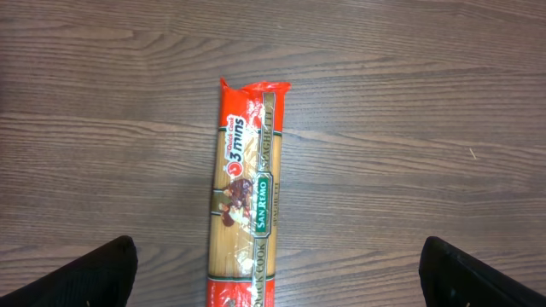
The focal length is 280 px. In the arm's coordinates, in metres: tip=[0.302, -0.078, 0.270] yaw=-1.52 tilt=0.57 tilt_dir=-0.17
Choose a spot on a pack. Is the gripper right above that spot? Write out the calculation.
Pack: at (248, 196)
Where the gripper would land: (244, 201)
Error right in the picture ≈ 0.004 m
Error up in the picture ≈ 0.006 m
Picture right, in the arm's axes = (cos(yaw), sin(yaw)) = (cos(-1.52), sin(-1.52)) = (0.051, -0.999)
Picture up, in the arm's axes = (-sin(yaw), cos(yaw)) = (0.999, 0.051)
Move = error right × picture right + error up × picture up = 0.004 × (0.051, -0.999) + 0.006 × (0.999, 0.051) = (0.006, -0.004) m
New position = tip + move = (0.302, -0.078) + (0.006, -0.004) = (0.308, -0.082) m
Length of the move = √(0.006² + (-0.004)²) = 0.007 m
Lined up (within 0.02 m)? 0.007 < 0.02, so yes
